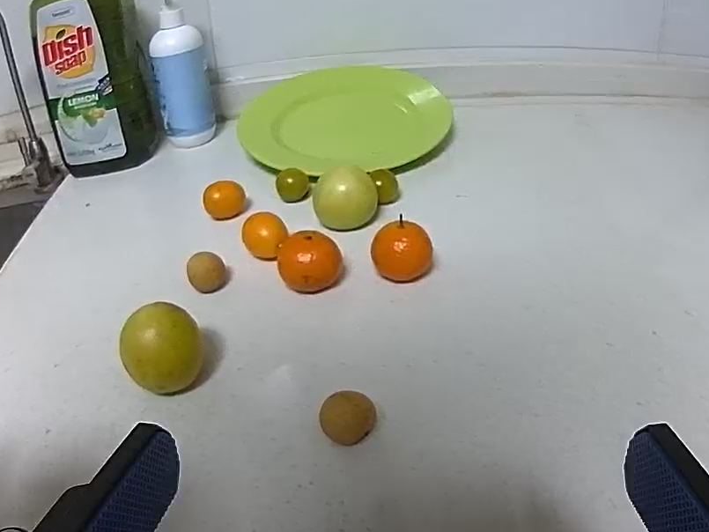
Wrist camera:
### If the camera pans left, will the dish soap bottle at x=93, y=74 drift toward the middle of the frame?
Yes.

### If the dish soap bottle at x=93, y=74 is to end up where the small brown fruit at x=347, y=417 is now, must it go right or left in the camera view?
Right.

### A time-of-flight sensor at the camera times light round trips. Which gives the longer round trip: the small brown fruit at x=347, y=417 or the dish soap bottle at x=93, y=74?
The dish soap bottle.

### If detections are sorted by top-left-origin y in descending order, which comes first, the pale green apple or the small brown fruit at x=347, y=417?
The small brown fruit.

